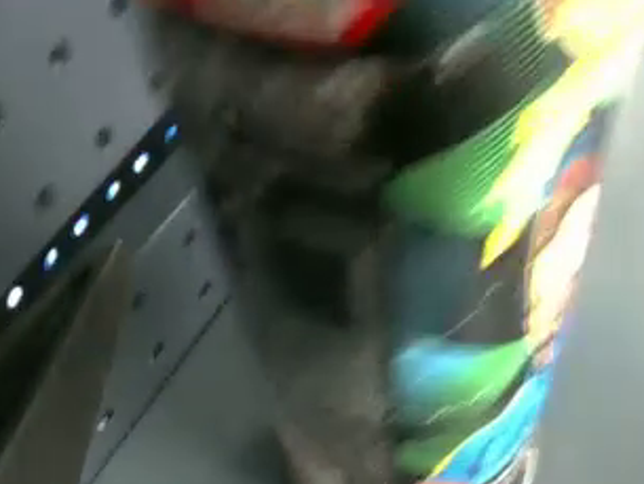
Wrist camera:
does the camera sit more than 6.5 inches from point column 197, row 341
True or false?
True
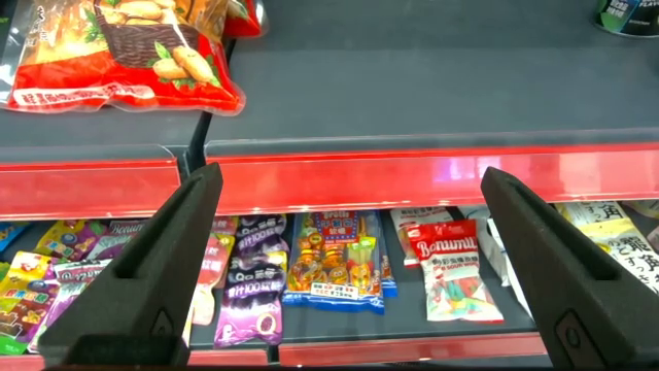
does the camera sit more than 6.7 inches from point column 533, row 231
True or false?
False
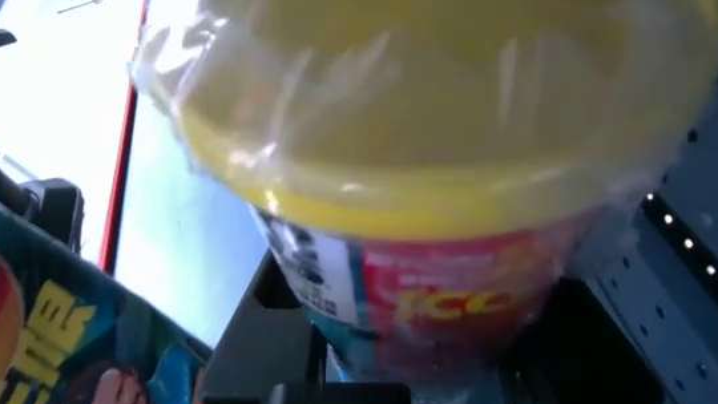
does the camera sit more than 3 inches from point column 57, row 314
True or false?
True
